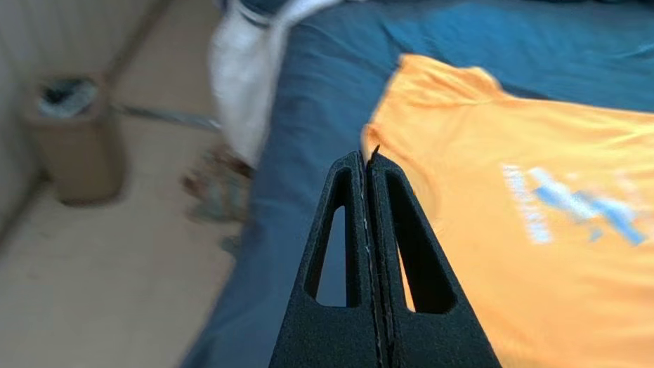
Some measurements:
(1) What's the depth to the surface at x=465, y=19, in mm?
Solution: Around 894 mm
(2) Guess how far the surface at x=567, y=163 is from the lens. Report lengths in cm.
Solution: Around 62.9 cm
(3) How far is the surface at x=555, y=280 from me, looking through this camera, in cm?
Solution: Around 49.4 cm
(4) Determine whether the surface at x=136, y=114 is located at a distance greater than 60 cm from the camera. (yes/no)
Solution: Yes
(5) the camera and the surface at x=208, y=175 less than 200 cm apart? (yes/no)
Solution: Yes
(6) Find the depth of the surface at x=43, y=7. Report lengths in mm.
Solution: Around 1138 mm
